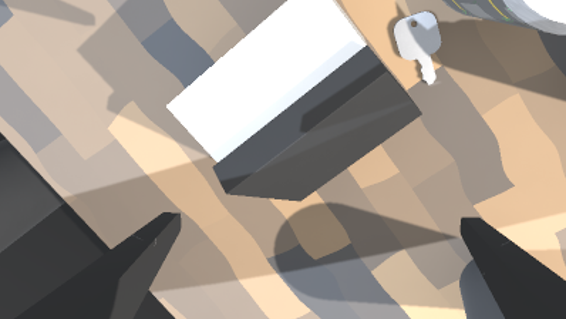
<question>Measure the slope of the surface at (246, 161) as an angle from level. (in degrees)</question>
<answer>roughly 34 deg</answer>
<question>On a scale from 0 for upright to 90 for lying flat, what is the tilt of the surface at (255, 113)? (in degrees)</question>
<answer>roughly 90 deg</answer>
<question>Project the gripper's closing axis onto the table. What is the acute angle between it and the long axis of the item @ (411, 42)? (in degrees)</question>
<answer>roughly 70 deg</answer>
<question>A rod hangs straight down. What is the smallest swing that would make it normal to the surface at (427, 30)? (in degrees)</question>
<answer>roughly 0 deg</answer>
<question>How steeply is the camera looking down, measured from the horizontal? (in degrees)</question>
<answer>roughly 68 deg</answer>
